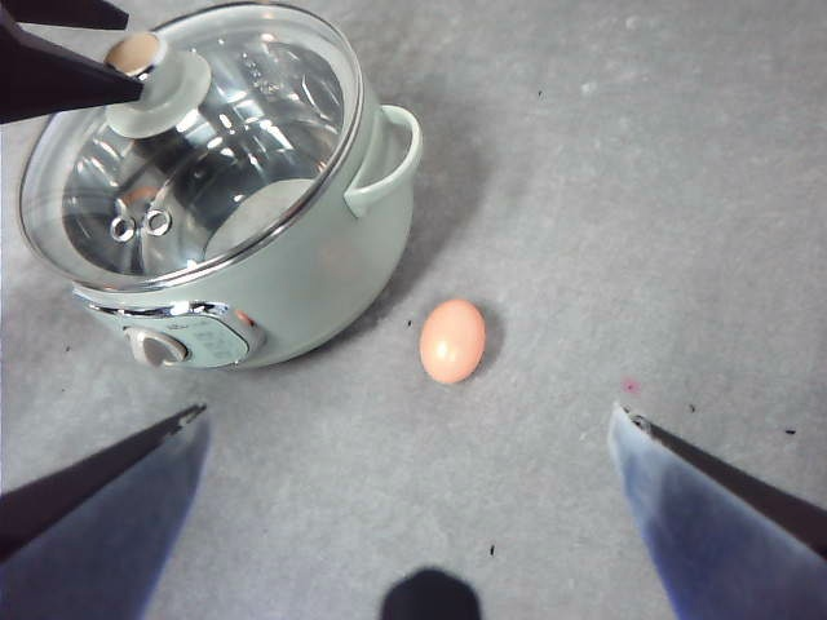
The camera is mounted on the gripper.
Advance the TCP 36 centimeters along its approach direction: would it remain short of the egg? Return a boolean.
false
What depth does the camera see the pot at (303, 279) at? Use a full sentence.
The distance between the lens and the pot is 35.4 centimeters.
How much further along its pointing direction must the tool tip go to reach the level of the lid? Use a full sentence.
Along the gripper's pointing direction, the lid lies ahead of the fingertips by 35.4 centimeters.
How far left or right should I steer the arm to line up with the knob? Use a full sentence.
Lining my fingers up with the knob takes a sideways move of 15.1 centimeters to the left.
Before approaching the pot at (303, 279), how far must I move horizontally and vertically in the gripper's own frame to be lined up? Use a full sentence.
To center the pot at (303, 279) on the tool axis, the gripper moves 7.3 centimeters to the left and 4.0 centimeters down.
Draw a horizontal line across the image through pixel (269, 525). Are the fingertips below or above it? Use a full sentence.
The fingertips appear above pixel (269, 525) in the image.
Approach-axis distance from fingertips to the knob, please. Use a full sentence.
The fingertips would draw level with the knob after a forward move of 24.1 centimeters.
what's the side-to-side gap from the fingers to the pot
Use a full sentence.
The lateral shift required before the jaws line up with the pot is 7.3 centimeters to the left.
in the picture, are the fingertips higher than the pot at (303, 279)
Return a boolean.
False.
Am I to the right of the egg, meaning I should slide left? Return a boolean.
false
